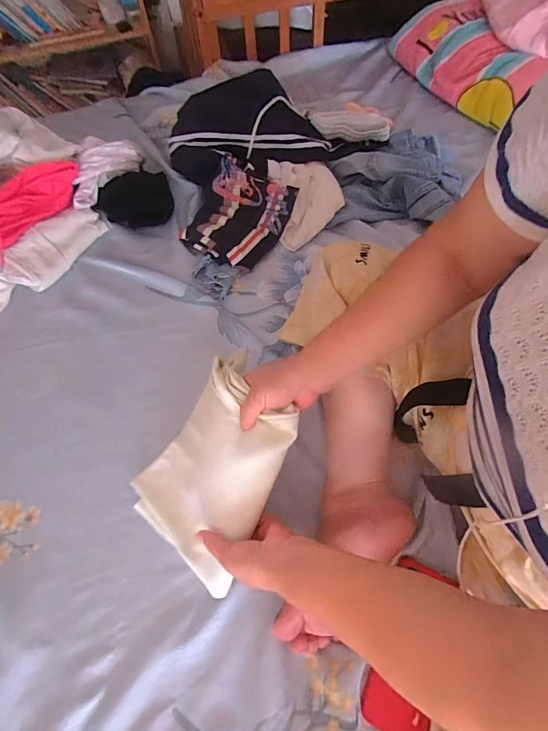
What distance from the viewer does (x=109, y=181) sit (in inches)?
30.51

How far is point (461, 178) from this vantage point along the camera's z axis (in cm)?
77.9

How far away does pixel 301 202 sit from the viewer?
75.8cm

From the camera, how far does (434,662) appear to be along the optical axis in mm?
286

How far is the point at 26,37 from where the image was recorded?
1.124 metres

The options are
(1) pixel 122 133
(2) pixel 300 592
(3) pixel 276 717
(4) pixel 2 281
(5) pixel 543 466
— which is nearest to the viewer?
(5) pixel 543 466

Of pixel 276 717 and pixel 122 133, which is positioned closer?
pixel 276 717

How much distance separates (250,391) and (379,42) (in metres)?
1.195

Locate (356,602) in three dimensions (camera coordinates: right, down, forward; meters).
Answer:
(0.070, 0.195, 0.341)

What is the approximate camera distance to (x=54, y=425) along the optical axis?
61.2cm

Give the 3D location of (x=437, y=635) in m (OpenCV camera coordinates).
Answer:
(0.117, 0.190, 0.292)

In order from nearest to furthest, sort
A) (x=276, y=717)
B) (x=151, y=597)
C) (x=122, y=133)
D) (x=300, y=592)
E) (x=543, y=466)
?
(x=543, y=466) < (x=300, y=592) < (x=276, y=717) < (x=151, y=597) < (x=122, y=133)

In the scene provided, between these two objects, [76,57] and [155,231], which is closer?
[155,231]

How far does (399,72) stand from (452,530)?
3.754 ft

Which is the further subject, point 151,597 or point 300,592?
point 151,597

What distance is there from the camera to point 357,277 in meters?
0.513

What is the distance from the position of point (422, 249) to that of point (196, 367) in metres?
0.401

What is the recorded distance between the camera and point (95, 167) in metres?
0.754

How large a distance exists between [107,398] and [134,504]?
6.97 inches

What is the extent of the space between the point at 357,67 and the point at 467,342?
954 mm

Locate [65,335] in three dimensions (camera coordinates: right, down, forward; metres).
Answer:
(-0.377, -0.061, 0.680)

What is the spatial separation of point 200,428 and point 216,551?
0.472 feet

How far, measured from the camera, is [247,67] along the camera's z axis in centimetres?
96.3
